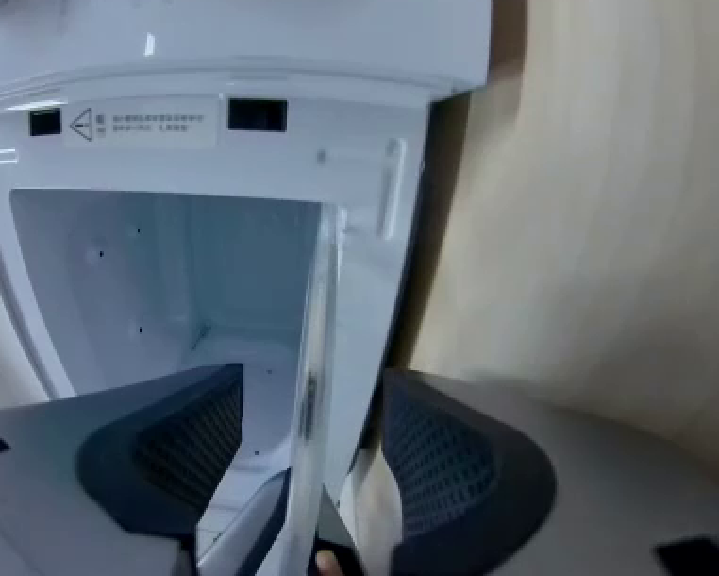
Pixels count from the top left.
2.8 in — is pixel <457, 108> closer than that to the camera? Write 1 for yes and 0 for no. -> 0
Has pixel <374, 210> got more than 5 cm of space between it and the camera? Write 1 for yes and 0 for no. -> 1
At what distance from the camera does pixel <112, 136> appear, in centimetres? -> approx. 7.9 cm
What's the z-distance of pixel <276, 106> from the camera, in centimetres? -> approx. 9.0 cm
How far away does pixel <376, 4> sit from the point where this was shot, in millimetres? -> approx. 54 mm
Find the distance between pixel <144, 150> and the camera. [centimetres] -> approx. 8.6 cm
